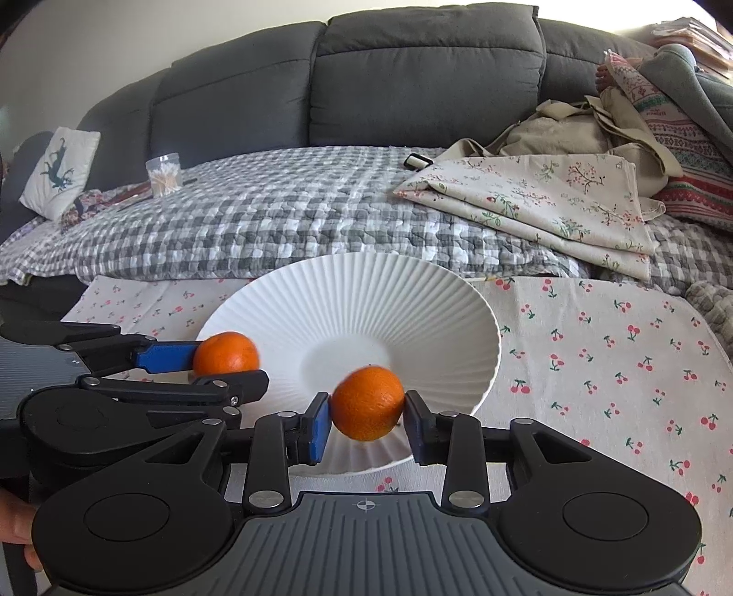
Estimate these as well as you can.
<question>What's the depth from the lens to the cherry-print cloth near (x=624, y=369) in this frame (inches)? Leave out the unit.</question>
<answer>8</answer>
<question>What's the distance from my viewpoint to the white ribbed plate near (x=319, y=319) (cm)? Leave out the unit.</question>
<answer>28</answer>
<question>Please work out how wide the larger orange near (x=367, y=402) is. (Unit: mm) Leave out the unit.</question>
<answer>27</answer>
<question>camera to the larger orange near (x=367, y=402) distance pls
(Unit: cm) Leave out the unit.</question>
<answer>13</answer>
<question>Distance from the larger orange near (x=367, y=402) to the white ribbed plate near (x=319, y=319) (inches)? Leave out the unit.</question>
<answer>6</answer>
